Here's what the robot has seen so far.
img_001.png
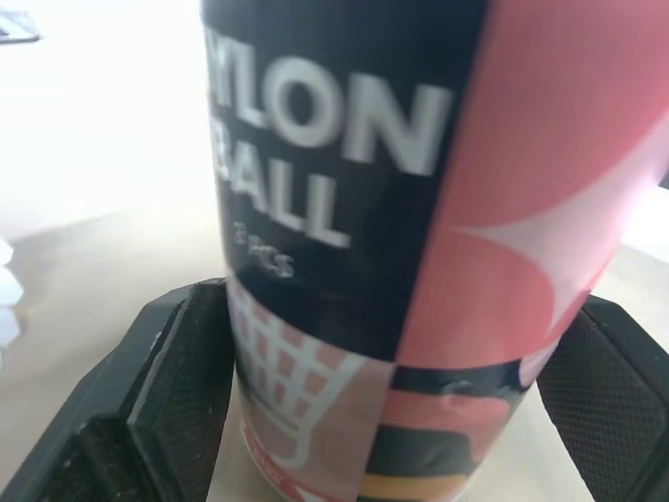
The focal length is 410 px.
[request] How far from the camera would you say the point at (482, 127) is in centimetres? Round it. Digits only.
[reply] 4
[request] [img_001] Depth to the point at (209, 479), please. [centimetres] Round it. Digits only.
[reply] 7
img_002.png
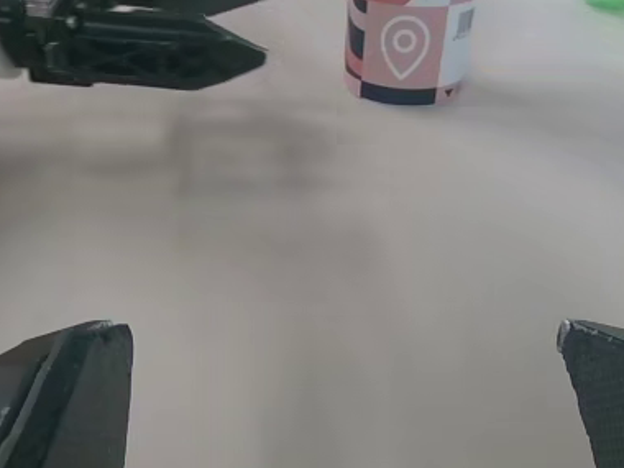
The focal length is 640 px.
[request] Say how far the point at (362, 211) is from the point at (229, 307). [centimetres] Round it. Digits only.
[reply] 8
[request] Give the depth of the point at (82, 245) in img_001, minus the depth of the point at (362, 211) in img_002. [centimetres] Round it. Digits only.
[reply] -12
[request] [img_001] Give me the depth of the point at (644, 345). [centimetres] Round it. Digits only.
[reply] 6
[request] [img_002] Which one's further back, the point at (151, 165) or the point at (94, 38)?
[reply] point at (151, 165)
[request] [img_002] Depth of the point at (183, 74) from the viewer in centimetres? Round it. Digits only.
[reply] 25
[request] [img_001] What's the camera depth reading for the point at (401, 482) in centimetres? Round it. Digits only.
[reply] 7
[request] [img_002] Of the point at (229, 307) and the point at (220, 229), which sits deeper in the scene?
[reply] point at (220, 229)
